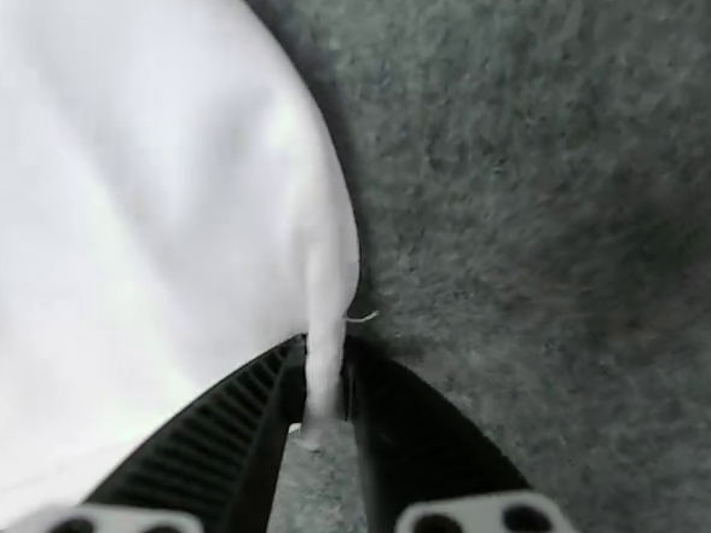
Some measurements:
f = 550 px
(1) What's the distance to the spot at pixel (175, 202) from the camera position?
A: 24.0 cm
B: 10.2 cm
C: 15.6 cm
Solution: B: 10.2 cm
(2) If you measured straight from the spot at pixel (567, 0) to the white shirt near (119, 214) with a ruler, what would you get?
A: 5.9 cm
B: 8.9 cm
C: 13.3 cm
Solution: B: 8.9 cm
(3) Which is closer: the spot at pixel (64, 520), the white shirt near (119, 214)?
A: the spot at pixel (64, 520)
B: the white shirt near (119, 214)
Solution: A: the spot at pixel (64, 520)
(4) Measure how much further back the spot at pixel (573, 493) is relative to the spot at pixel (666, 111).
A: 8.6 cm
B: 0.9 cm
C: 1.8 cm
D: 4.0 cm
Solution: D: 4.0 cm
(5) Next, the distance between the spot at pixel (162, 7) and the spot at pixel (666, 111).
A: 5.1 cm
B: 9.0 cm
Solution: B: 9.0 cm
(6) What's the distance to the spot at pixel (525, 160) from the camera position?
A: 10.5 cm
B: 22.7 cm
Solution: A: 10.5 cm
